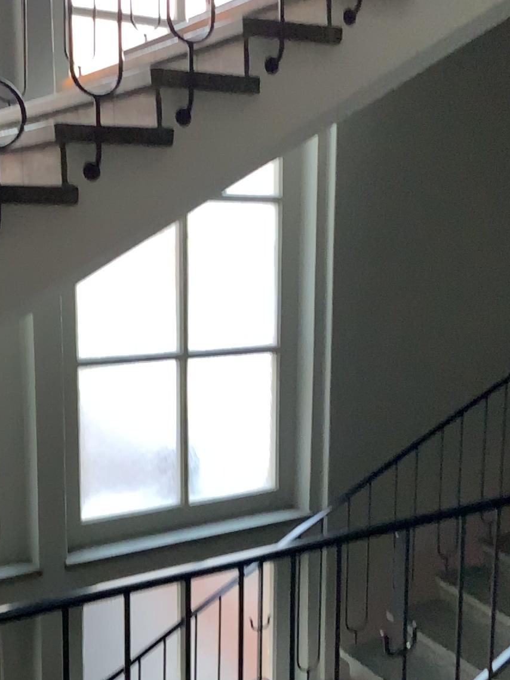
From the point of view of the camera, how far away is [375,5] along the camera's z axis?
311 cm

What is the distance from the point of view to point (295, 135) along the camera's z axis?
3011 mm

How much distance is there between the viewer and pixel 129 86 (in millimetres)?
2803

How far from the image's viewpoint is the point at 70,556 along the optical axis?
484 cm

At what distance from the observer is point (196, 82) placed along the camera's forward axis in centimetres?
283

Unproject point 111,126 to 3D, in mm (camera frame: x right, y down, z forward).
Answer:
(-422, -626, 2829)

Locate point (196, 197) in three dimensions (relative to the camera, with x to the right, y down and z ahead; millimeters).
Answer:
(-176, -426, 2887)

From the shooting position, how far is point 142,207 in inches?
109

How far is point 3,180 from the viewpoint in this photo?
2852 mm

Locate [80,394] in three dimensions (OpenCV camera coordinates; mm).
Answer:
(-887, 280, 4845)

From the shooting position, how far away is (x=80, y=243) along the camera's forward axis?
2.69m

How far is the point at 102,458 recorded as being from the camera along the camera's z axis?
16.4 ft
